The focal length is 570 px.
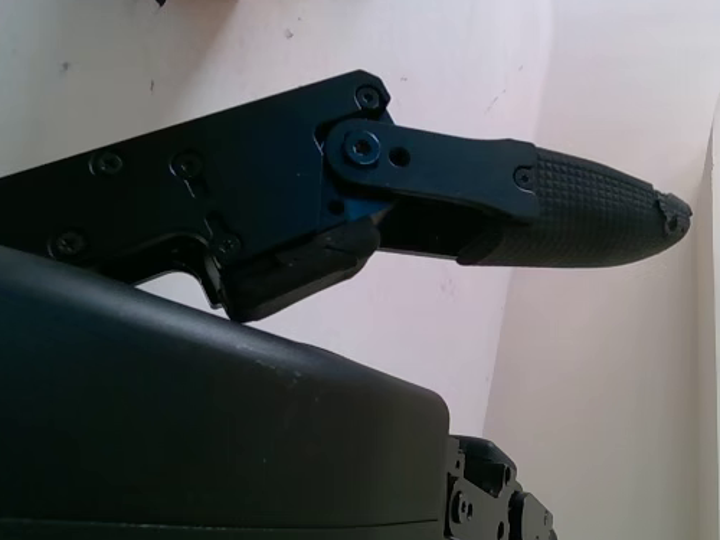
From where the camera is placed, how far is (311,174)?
8.9 cm

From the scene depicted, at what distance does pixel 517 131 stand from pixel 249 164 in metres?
0.679

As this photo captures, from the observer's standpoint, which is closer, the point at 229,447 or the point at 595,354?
the point at 229,447

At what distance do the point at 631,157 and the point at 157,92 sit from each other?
977 millimetres

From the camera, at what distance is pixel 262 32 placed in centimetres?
24.5

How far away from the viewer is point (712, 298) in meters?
0.691

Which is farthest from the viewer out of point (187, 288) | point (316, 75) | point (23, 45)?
point (316, 75)

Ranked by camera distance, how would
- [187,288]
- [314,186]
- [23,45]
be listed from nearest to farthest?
[314,186]
[23,45]
[187,288]

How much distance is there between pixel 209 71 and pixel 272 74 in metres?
0.041

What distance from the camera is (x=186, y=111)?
210 mm

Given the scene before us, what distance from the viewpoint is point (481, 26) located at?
1.776 feet

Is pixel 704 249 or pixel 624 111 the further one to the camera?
pixel 624 111

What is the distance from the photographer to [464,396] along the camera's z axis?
21.20 inches

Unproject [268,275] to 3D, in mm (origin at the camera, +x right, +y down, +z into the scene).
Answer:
(-14, 1, 86)

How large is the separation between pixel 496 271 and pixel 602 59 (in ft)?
2.458

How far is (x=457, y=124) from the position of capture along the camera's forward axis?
494mm

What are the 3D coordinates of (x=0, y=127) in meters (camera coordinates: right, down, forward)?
(-0.093, -0.037, 0.153)

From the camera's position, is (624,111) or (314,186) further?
(624,111)

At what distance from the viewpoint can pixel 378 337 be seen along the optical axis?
1.205 feet

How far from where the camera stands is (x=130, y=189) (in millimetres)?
80

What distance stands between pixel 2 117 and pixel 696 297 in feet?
2.965

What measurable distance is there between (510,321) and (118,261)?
87.5 cm

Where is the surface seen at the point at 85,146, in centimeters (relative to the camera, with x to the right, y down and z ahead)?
(-8.2, -3.7, 17.5)
